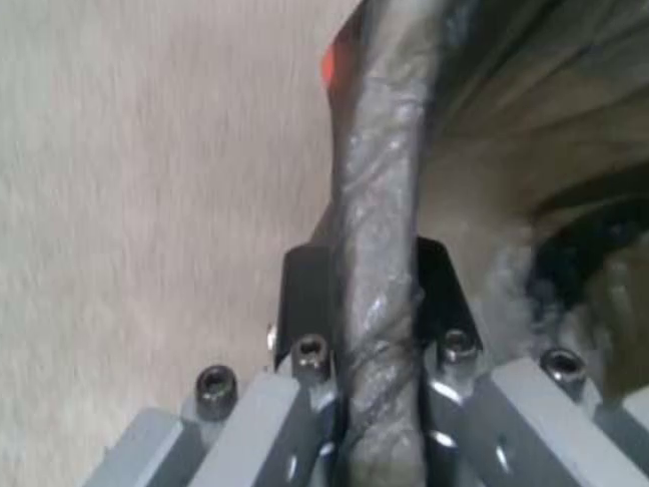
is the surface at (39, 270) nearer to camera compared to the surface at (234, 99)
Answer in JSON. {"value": true}
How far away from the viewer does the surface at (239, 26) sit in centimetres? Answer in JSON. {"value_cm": 33.6}
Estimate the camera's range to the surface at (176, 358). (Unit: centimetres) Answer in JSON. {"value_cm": 28.5}
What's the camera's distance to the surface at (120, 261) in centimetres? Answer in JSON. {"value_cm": 29.1}
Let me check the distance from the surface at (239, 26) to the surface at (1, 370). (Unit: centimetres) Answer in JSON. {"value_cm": 21.7}
